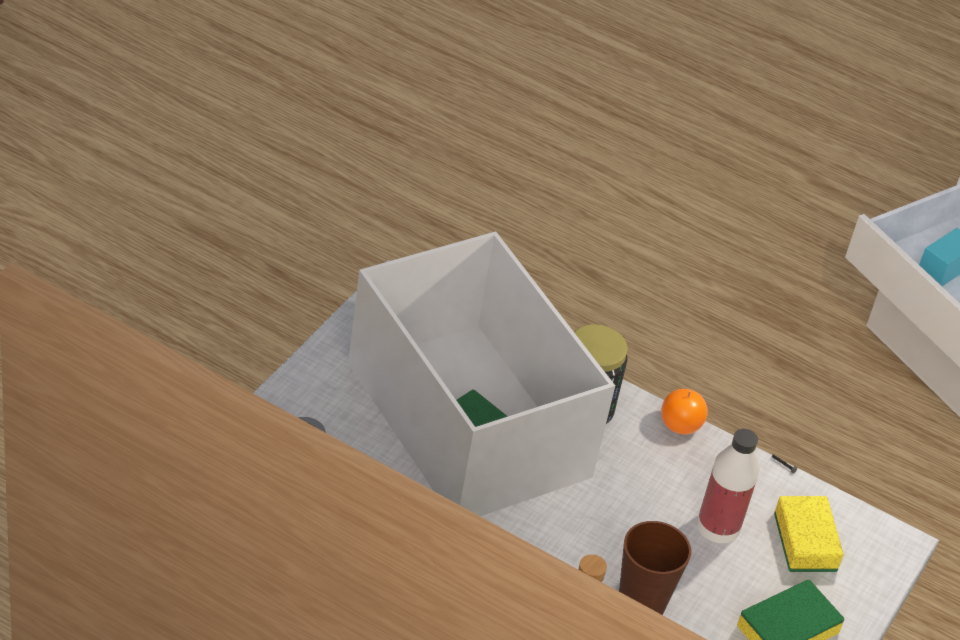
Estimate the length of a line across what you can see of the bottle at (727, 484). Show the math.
Actual span ≈ 5.5 cm
Edges: (709, 478), (752, 492)
Span in pixels = √((752 - 709)² + (492 - 478)²) = 45 px
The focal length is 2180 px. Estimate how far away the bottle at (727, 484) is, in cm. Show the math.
Depth = focal length · actual span / span in pixels = 2180 · 5.5 / 45 = 266.4 cm
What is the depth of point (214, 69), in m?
4.324
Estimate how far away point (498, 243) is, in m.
2.839
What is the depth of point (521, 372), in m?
2.879
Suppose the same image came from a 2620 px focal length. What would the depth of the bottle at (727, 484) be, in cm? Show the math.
Depth = focal length · actual span / span in pixels = 2620 · 5.5 / 45 = 320.2 cm
